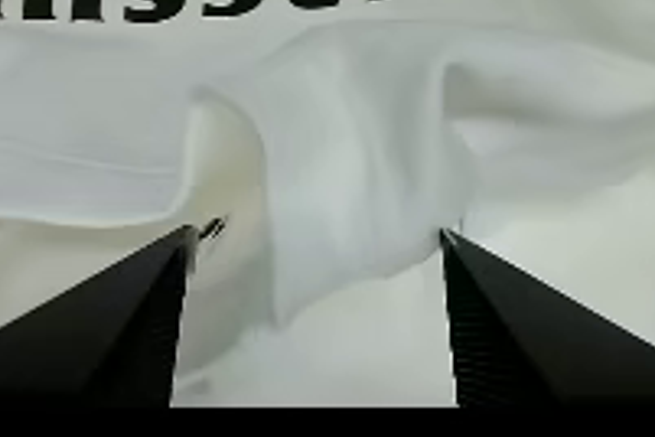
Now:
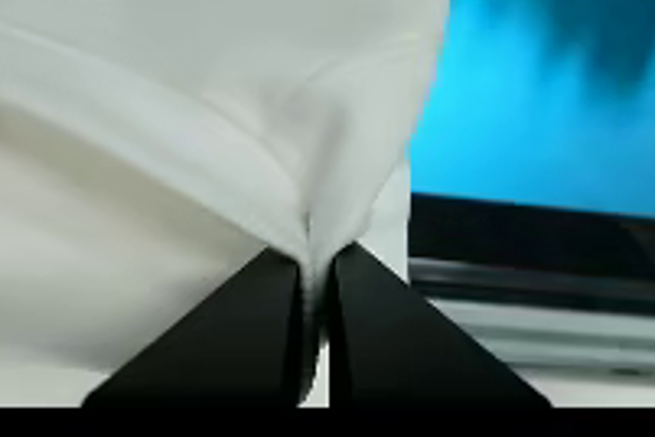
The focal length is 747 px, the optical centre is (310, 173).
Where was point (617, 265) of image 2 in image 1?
out of view
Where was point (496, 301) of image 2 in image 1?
out of view
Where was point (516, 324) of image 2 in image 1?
out of view
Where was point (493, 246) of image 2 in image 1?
out of view
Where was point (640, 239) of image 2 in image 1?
out of view
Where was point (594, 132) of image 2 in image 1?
out of view
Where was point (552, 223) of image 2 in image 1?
out of view
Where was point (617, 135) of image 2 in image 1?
out of view
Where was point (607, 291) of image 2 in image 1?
out of view
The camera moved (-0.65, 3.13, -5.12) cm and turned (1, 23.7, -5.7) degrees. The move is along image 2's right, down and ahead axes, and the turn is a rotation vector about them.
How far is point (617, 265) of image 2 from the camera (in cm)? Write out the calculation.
Same point in image 1: out of view, so can't triangulate
Estimated depth ≈ 45.6 cm
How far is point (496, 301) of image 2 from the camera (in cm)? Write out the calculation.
Same point in image 1: out of view, so can't triangulate
Estimated depth ≈ 45.4 cm
